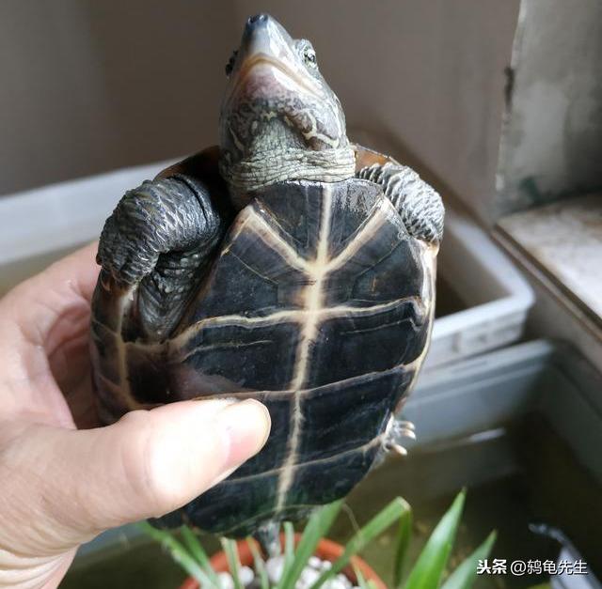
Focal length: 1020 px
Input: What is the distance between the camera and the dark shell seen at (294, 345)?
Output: 29.0 cm
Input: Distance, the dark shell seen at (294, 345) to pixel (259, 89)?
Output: 7.3 cm
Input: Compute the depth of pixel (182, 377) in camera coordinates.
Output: 29.0 cm
